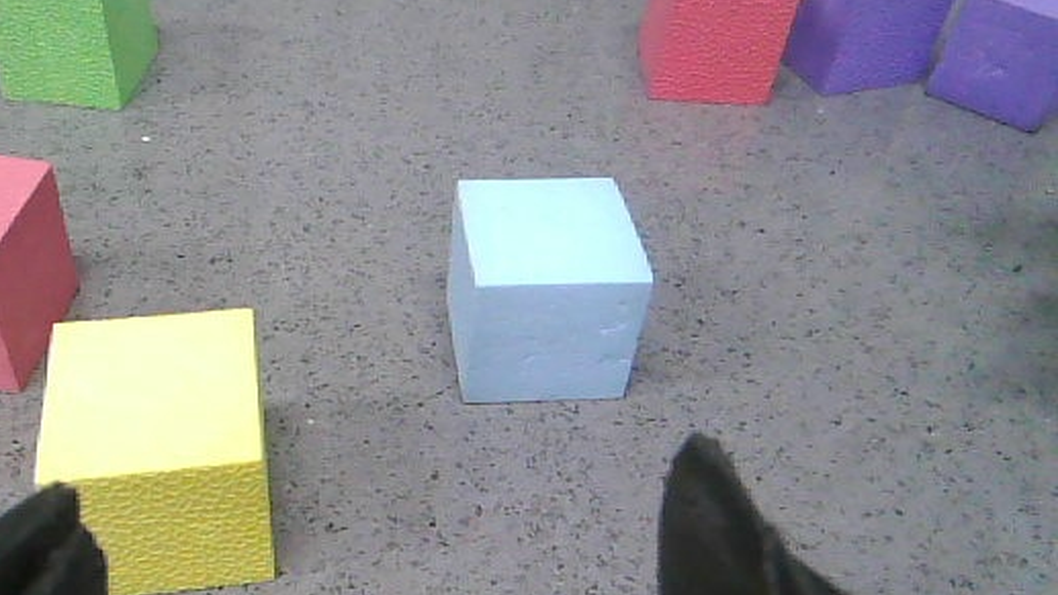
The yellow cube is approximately 5.9 centimetres in width.
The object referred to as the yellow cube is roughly 8.3 centimetres long.
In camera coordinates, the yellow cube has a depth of 27.9 centimetres.
